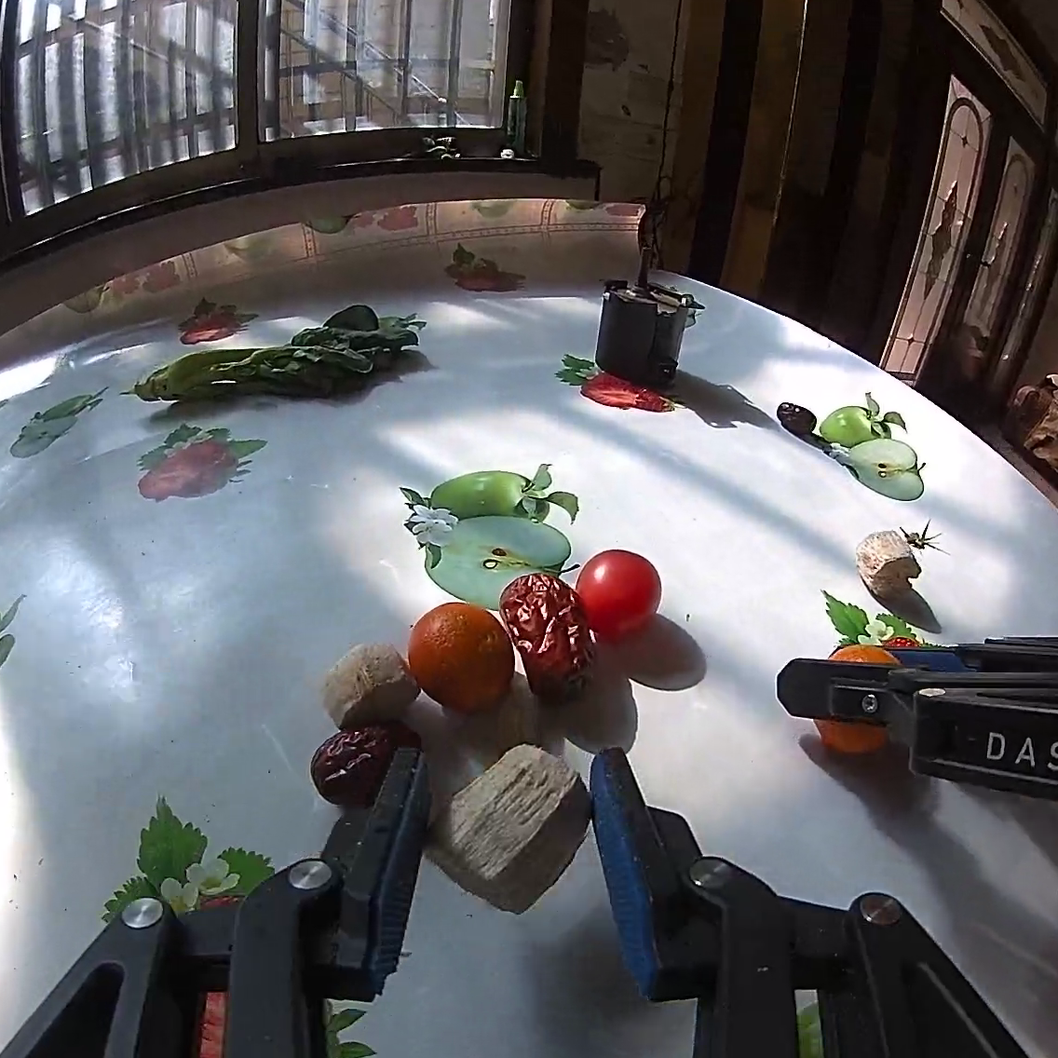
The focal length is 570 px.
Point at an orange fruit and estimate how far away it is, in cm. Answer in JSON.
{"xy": [458, 653], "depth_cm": 16.6}
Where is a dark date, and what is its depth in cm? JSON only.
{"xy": [547, 623], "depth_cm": 17.7}
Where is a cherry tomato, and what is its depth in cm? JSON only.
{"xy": [618, 590], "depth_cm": 18.9}
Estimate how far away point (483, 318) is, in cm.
43.2
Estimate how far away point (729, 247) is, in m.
1.081
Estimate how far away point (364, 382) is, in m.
0.337
